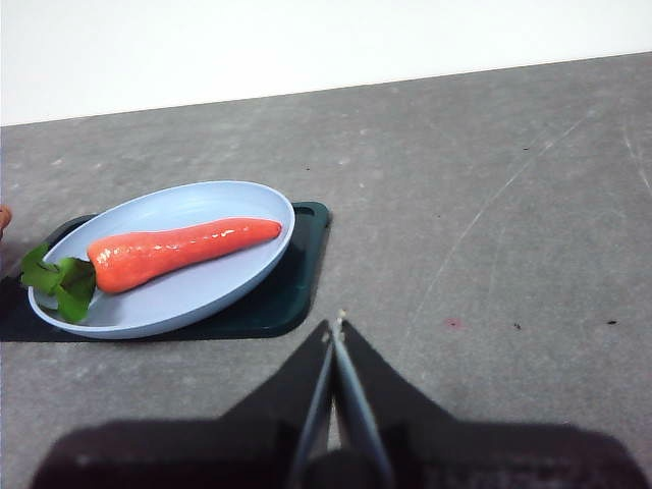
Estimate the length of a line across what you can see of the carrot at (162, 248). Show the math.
True span ~ 12.0 cm
Endpoints: (95, 270), (258, 219)
Span in the image = sqrt((258 - 95)**2 + (270 - 219)**2) = 171 px
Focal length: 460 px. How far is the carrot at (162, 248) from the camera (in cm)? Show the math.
Depth = focal length * true span / span in the image = 460 * 12.0 / 171 = 32.3 cm
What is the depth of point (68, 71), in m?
0.76
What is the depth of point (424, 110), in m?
0.60
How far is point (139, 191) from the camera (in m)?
0.52
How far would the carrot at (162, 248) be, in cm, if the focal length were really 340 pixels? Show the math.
Depth = focal length * true span / span in the image = 340 * 12.0 / 171 = 23.9 cm
